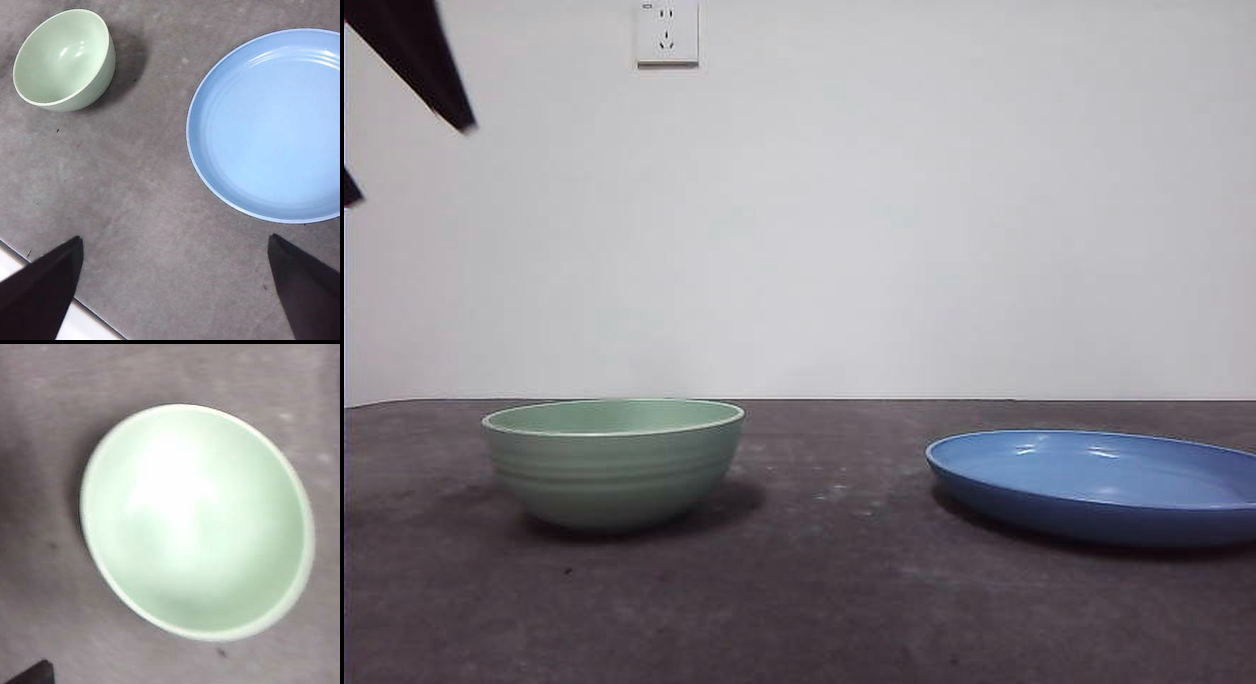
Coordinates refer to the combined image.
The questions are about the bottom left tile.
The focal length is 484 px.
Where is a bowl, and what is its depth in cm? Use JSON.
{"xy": [198, 520], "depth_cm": 32.5}
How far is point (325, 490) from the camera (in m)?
0.38
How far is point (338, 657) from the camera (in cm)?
34.4
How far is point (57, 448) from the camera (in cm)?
31.3
